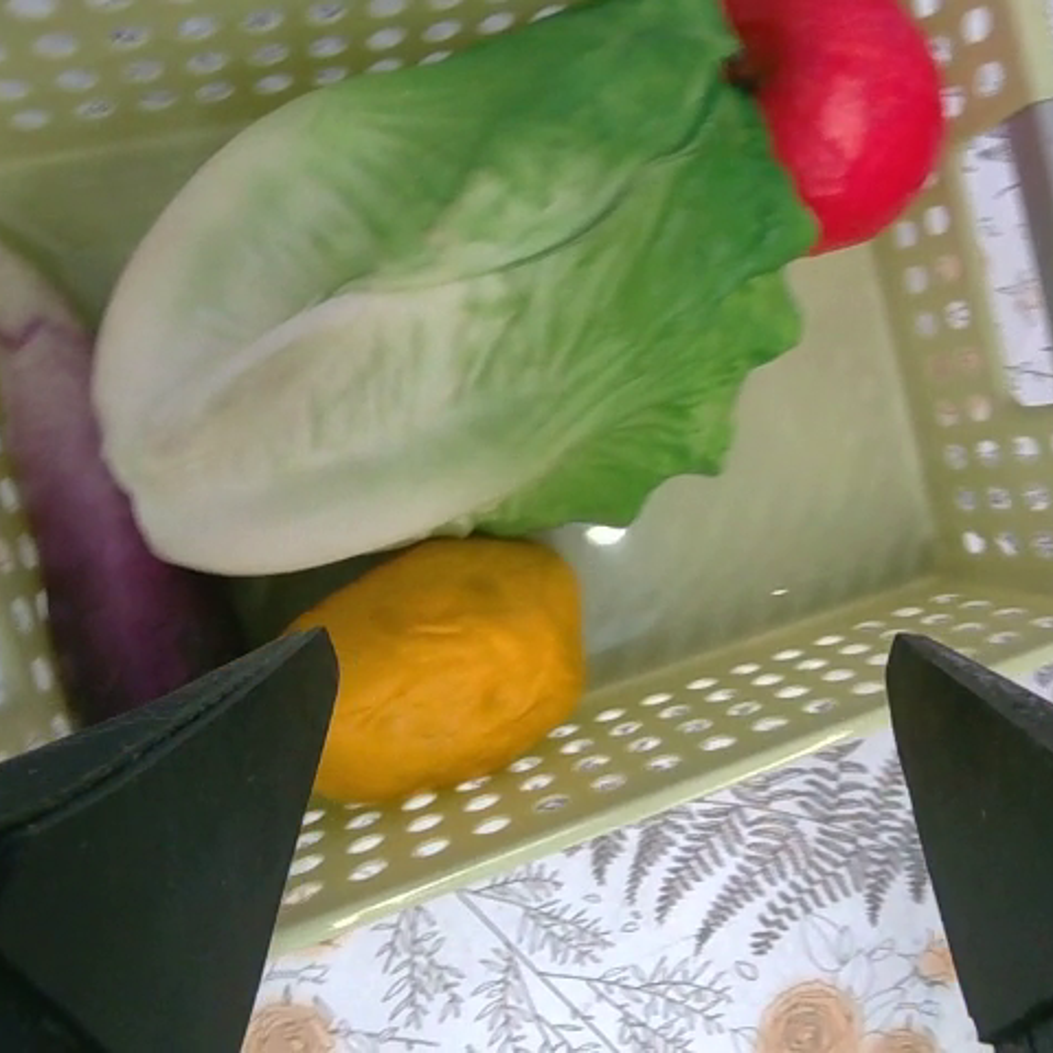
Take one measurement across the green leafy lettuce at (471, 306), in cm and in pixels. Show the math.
Physical span ≈ 16.5 cm
Opposite edges: (104, 425), (797, 201)
Span in pixels = √((797 − 104)² + (425 − 201)²) = 728 px
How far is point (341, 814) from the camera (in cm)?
24.2
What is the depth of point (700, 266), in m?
0.218
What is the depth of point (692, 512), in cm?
30.6
